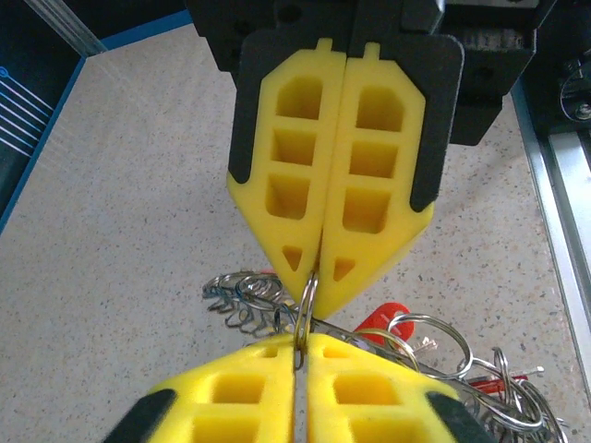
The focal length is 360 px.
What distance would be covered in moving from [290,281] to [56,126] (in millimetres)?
716

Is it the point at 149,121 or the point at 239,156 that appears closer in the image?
the point at 239,156

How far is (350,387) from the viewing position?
0.070m

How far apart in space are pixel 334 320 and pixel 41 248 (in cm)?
43.4

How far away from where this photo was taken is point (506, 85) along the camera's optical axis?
11.4cm

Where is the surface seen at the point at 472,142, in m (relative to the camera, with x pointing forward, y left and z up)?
(0.137, -0.068, 0.030)

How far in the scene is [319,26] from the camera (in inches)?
3.42

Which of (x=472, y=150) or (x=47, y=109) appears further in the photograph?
(x=47, y=109)

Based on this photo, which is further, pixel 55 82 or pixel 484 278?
pixel 55 82

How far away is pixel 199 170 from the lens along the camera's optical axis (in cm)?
45.4

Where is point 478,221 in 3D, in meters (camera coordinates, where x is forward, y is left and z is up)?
(0.304, -0.156, -0.001)

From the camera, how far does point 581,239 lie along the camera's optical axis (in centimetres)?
27.0

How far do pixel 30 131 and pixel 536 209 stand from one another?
2.559 feet

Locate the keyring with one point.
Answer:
(306,297)

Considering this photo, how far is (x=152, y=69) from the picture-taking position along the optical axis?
605 mm

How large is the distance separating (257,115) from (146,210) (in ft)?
1.339

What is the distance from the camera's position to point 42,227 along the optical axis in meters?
0.517

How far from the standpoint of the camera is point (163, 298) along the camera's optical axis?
0.384 m
